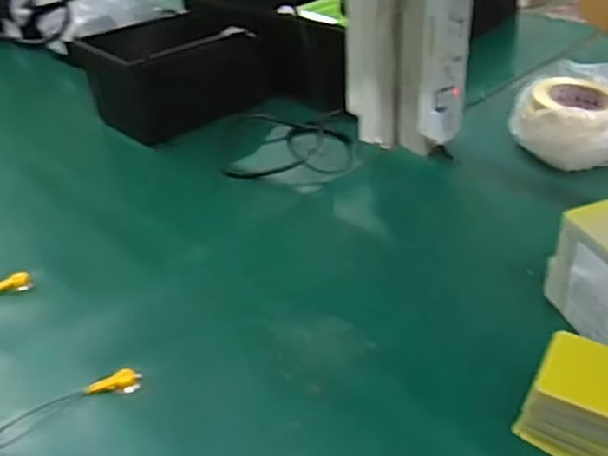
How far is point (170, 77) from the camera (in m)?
0.959
